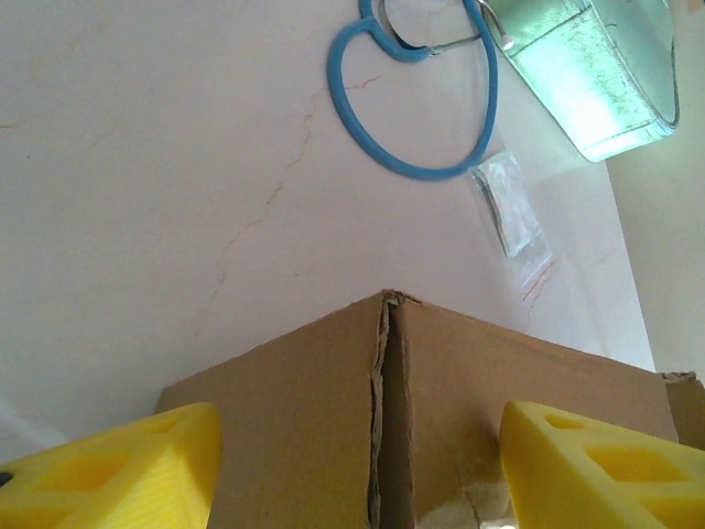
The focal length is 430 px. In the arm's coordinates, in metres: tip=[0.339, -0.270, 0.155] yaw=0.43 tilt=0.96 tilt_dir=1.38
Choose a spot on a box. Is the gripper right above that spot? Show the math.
Box: at (360, 418)
Where the gripper would land: (360, 425)
Offset right in the picture ≈ -0.005 m
Offset up in the picture ≈ 0.002 m
Picture right, in the arm's axes = (cos(yaw), sin(yaw)) = (cos(0.43), sin(0.43)) = (0.909, 0.417)
Picture up, in the arm's axes = (-sin(yaw), cos(yaw)) = (-0.417, 0.909)
Move = offset right × picture right + offset up × picture up = -0.005 × (0.909, 0.417) + 0.002 × (-0.417, 0.909) = (-0.005, 0.000) m
Target = tip + move = (0.339, -0.270) + (-0.005, 0.000) = (0.334, -0.270) m
Length of the move = √((-0.005)² + 0.000²) = 0.005 m
Lined up (within 0.02 m)? 0.005 < 0.02, so yes
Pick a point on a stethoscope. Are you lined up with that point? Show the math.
Stethoscope: at (398, 49)
Where the gripper would land: (360, 425)
Offset right in the picture ≈ 0.138 m
Offset up in the picture ≈ 0.261 m
Picture right, in the arm's axes = (cos(yaw), sin(yaw)) = (cos(0.43), sin(0.43)) = (0.909, 0.417)
Picture up, in the arm's axes = (-sin(yaw), cos(yaw)) = (-0.417, 0.909)
Move = offset right × picture right + offset up × picture up = 0.138 × (0.909, 0.417) + 0.261 × (-0.417, 0.909) = (0.017, 0.295) m
Target = tip + move = (0.339, -0.270) + (0.017, 0.295) = (0.356, 0.025) m
Length of the move = √(0.017² + 0.295²) = 0.295 m
Lined up (within 0.02 m)? 0.295 ≥ 0.02, so no
